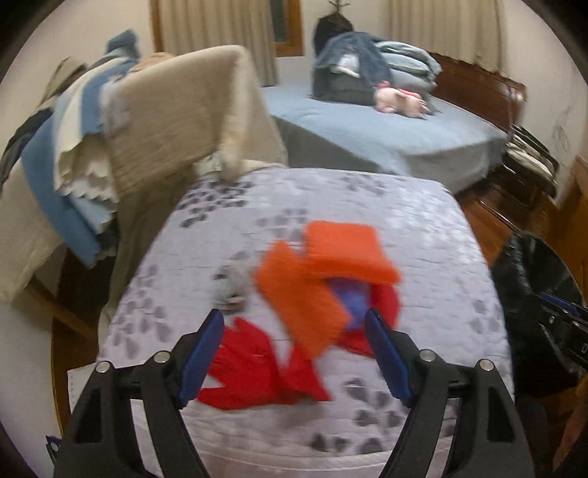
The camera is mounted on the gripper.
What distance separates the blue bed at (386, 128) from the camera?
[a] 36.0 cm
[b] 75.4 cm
b
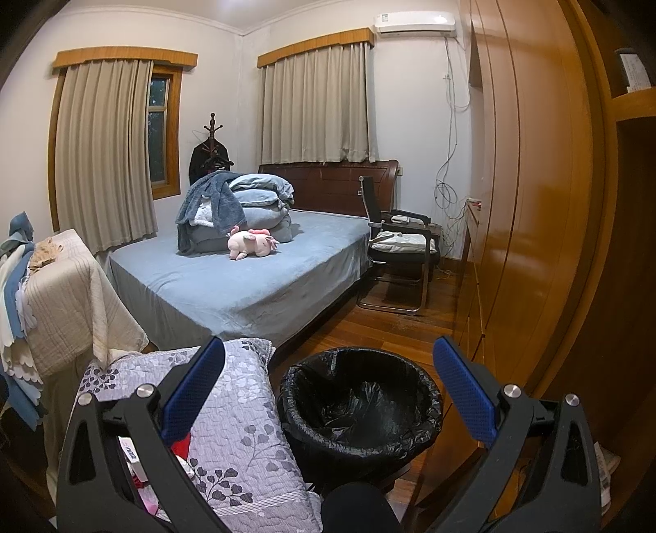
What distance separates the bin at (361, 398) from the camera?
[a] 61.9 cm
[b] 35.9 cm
a
